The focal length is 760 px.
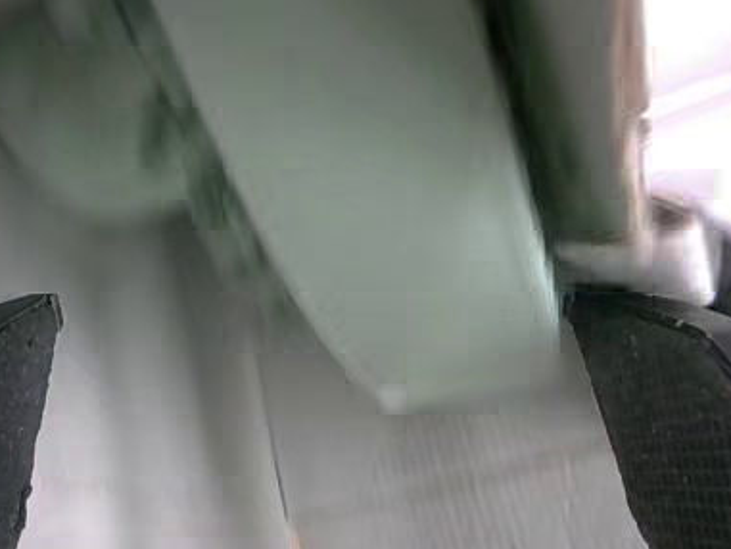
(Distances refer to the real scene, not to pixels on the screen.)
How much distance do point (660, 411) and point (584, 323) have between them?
0.047ft

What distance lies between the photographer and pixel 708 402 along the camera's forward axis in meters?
0.07

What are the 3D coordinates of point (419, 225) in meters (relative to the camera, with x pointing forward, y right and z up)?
(0.074, 0.005, 0.005)

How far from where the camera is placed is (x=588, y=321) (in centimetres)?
9.2

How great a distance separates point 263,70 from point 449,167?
1.9 centimetres

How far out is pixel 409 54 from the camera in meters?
0.06

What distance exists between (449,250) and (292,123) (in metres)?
0.02

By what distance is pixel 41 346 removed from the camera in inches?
3.54

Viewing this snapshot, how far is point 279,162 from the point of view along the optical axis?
0.07 meters

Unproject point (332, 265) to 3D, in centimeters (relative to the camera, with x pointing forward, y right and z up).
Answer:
(7.8, -0.4, 0.1)

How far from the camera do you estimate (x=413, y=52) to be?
0.06 m

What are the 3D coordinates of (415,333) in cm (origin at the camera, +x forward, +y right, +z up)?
(8.7, 0.5, -0.7)

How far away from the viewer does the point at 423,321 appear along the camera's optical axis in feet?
0.28

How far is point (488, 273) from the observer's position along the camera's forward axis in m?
0.08

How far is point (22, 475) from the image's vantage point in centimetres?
8.6

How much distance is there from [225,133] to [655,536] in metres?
0.06
